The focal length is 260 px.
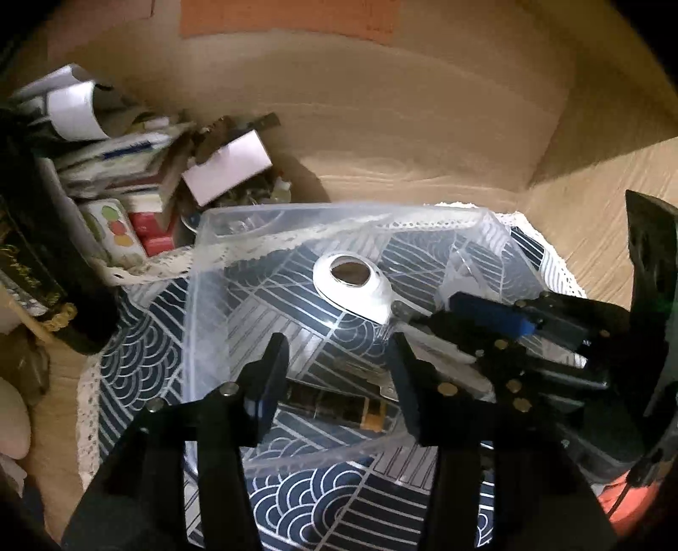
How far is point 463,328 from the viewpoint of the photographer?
0.437 feet

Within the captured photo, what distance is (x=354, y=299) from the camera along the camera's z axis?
0.627 feet

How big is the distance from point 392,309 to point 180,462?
0.171 m

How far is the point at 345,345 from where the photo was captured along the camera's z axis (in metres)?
0.193

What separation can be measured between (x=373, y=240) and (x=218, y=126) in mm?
186

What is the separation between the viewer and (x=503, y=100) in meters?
0.234

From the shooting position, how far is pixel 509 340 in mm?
111

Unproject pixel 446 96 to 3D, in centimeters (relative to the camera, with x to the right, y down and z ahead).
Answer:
(12.6, -20.7, 23.1)

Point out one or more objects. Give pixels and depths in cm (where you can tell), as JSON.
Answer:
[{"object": "blue wave-patterned cloth", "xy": [140, 365], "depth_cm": 14.5}, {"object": "clear plastic box", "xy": [237, 271]}, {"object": "black-and-gold lighter", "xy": [335, 407], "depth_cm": 15.0}]

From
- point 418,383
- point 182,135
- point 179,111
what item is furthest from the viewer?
point 179,111

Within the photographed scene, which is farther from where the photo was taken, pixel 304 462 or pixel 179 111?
pixel 179 111

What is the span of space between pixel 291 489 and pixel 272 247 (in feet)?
0.616

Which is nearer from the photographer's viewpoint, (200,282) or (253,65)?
(200,282)

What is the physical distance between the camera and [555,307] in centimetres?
11.8

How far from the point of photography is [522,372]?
3.42 inches

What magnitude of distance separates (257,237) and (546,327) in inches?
8.56

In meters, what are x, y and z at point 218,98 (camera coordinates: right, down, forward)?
(-0.117, -0.171, 0.190)

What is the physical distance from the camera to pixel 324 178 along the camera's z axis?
297 millimetres
